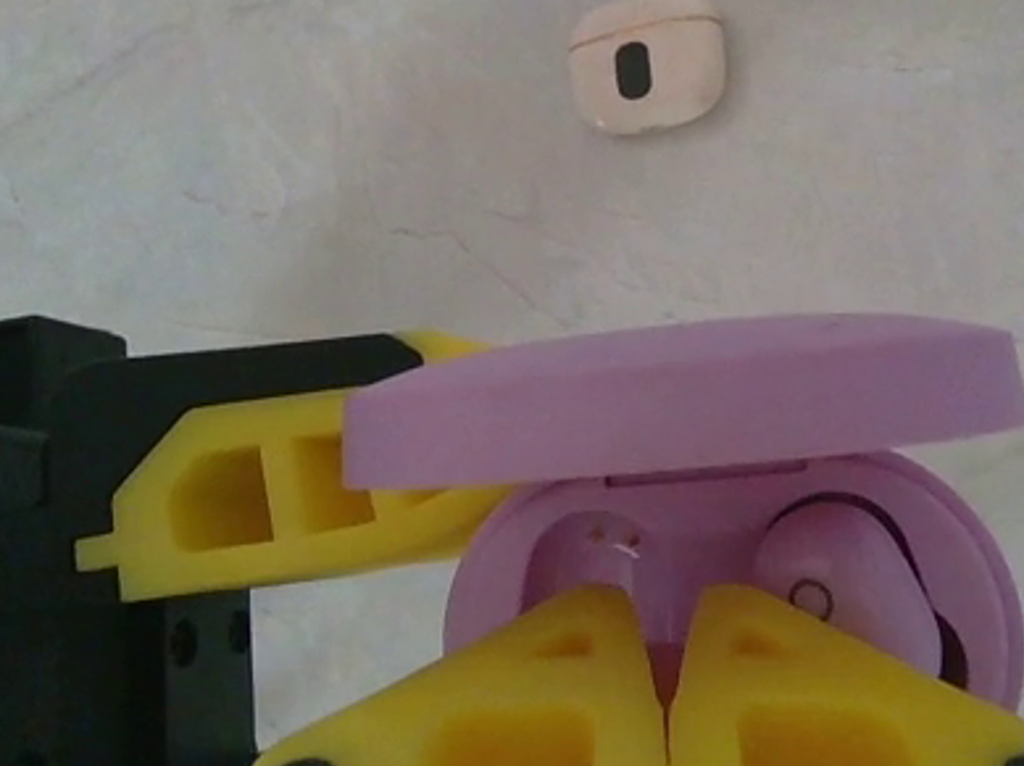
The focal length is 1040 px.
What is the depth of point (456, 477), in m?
0.078
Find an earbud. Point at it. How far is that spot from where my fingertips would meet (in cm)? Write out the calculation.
Where the fingertips would meet: at (665, 646), depth ≈ 9.3 cm
Earbud: at (827, 556), depth ≈ 9.7 cm
Forward = object depth − fingertip depth = 9.7 − 9.3 = 0.4 cm
Right of the fingertips ≈ 1.5 cm
Down from the fingertips ≈ -0.7 cm
Distance = √(forward² + right² + down²) = √(0.4² + 1.5² + (-0.7)²) = 1.7 cm
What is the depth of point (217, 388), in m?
0.112
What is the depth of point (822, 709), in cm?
7.0
